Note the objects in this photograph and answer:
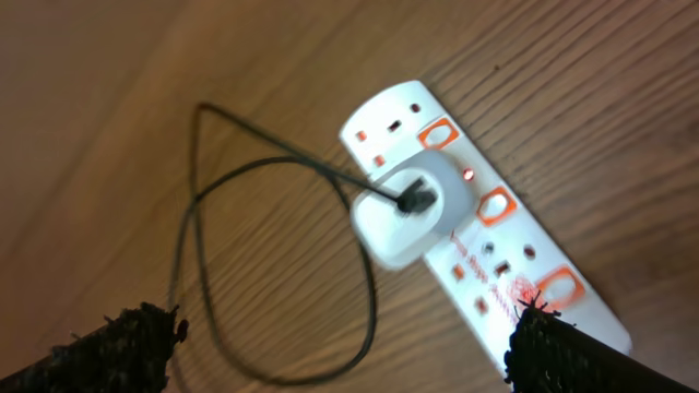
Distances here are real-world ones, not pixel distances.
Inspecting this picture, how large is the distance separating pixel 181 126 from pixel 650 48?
1.280 ft

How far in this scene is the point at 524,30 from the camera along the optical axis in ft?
0.72

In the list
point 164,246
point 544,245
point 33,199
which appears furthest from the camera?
point 33,199

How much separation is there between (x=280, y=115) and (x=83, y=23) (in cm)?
23.2

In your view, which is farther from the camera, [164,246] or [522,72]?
[164,246]

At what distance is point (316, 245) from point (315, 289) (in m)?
0.04

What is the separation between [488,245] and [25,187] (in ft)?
1.98

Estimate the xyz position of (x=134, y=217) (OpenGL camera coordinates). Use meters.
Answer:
(-0.251, -0.027, -0.419)

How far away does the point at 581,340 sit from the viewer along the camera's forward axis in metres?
0.07

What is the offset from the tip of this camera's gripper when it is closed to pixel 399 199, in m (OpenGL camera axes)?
(0.025, 0.033, -0.074)

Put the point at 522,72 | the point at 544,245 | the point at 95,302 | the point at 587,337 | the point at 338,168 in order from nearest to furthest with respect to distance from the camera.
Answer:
the point at 587,337
the point at 544,245
the point at 522,72
the point at 338,168
the point at 95,302

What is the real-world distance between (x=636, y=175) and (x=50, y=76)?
1.728 feet

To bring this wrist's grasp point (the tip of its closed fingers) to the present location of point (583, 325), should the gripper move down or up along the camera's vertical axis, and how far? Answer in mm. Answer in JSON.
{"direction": "down", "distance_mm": 32}

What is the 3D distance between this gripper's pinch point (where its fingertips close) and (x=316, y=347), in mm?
217

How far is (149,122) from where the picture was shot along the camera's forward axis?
40.9 centimetres

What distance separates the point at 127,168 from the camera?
428mm

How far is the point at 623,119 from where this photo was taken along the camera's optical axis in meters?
0.19

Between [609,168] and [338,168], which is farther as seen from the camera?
[338,168]

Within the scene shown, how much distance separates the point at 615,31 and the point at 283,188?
0.25 metres

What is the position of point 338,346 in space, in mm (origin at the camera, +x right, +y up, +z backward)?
(-7, -120, -280)

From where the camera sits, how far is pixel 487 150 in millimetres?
228

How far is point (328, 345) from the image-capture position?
0.934 ft

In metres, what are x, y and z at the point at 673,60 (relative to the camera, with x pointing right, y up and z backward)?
(0.171, 0.070, -0.184)

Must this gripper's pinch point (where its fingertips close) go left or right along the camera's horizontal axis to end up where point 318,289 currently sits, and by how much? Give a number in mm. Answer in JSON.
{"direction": "left", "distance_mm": 23}

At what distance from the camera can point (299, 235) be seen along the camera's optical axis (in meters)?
0.30

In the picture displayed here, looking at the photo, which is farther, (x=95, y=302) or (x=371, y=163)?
(x=95, y=302)

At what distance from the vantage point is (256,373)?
322mm
